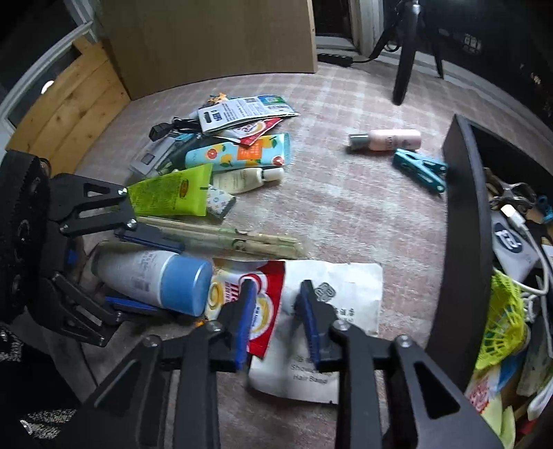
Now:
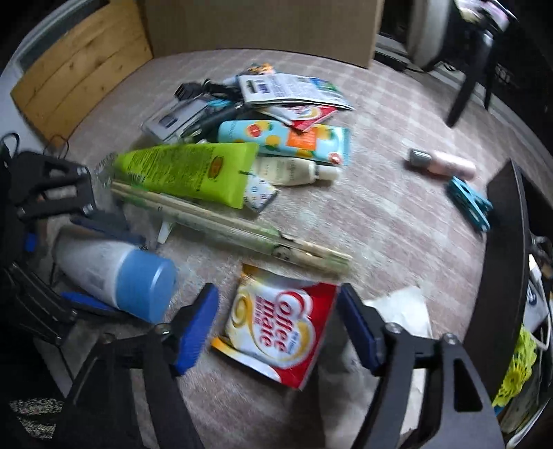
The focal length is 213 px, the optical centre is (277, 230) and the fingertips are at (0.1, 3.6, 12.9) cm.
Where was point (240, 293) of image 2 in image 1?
[213, 281]
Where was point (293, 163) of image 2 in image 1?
[244, 173]
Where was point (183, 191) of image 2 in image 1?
[164, 212]
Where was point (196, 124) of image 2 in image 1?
[168, 158]
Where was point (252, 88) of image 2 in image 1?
[209, 118]
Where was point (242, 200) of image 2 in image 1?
[206, 209]
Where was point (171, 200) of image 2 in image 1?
[156, 220]
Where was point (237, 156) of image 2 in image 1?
[198, 176]
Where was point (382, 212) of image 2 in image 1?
[327, 196]
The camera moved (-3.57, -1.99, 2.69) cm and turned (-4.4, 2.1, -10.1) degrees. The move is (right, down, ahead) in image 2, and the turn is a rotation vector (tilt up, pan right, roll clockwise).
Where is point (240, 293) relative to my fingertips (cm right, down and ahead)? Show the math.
Match in image 1: (213, 281)
Lens distortion: too large to triangulate
Depth ≈ 12.3 cm
Right of the camera ≈ -2.2 cm
Down from the camera ≈ 3.8 cm
From the fingertips = (right, down, depth) − fingertips = (-2.2, 3.8, 12.3) − (0.1, 3.6, 12.9) = (-2.3, 0.2, -0.6) cm
Would the fingertips close on that exact spot? maybe
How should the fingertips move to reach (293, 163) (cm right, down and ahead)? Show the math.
Match in image 1: (244, 173)
Lens distortion: small
Corrected for the turn = (244, 173) rotated by (4.4, -2.1, 10.1) degrees = (247, 149)
Parallax in x = 247 − 293 = -46 px
Pixels from centre = 247 − 277 = -30 px
Depth = (focal length × move right − pixels from centre × move ahead) / parallax = (213 × (-3.57) − (-30) × 2.69) / (-46) = (-760.41 − (-80.7)) / (-46) = -679.71 / (-46) = 14.8 cm
Right of the camera = (x − centre x) × depth / focal length = (293 − 277) × 14.8 / 213 = 1.1 cm
Down from the camera = (y − centre y) × depth / focal length = (163 − 230) × 14.8 / 213 = -4.7 cm
From the fingertips = (right, down, depth) − fingertips = (1.1, -4.7, 14.8) − (0.1, 3.6, 12.9) = (1.0, -8.3, 1.9) cm
Would the fingertips close on that exact spot? no
